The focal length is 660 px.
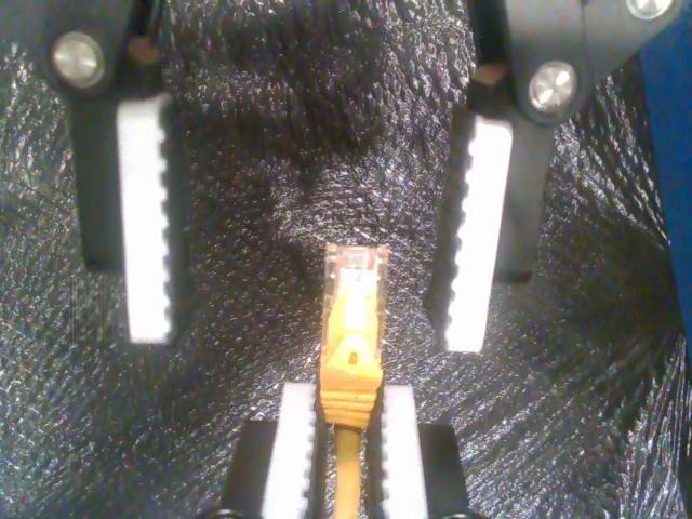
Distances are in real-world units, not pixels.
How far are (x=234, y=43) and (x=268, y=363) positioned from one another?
0.209m

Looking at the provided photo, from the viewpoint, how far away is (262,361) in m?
0.429

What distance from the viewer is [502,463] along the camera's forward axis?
1.444 ft

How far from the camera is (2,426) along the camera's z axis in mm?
411

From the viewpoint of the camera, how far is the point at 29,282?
0.415m

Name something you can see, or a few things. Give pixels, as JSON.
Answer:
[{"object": "clear plug", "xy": [356, 271]}]

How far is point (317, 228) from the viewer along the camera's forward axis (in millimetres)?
436

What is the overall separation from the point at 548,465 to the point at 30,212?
37.3cm

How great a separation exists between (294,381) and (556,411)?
0.583 feet

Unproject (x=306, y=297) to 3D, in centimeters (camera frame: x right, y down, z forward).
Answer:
(-3.1, 2.7, 43.4)

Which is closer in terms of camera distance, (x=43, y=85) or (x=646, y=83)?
(x=43, y=85)

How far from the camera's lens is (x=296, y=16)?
432 mm

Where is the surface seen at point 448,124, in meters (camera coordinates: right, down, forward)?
(0.063, -0.089, 0.444)

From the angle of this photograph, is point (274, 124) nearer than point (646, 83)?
Yes

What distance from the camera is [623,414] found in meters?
0.450

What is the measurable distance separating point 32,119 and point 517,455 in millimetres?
381

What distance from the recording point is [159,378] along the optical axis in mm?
422

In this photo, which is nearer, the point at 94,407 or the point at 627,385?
the point at 94,407
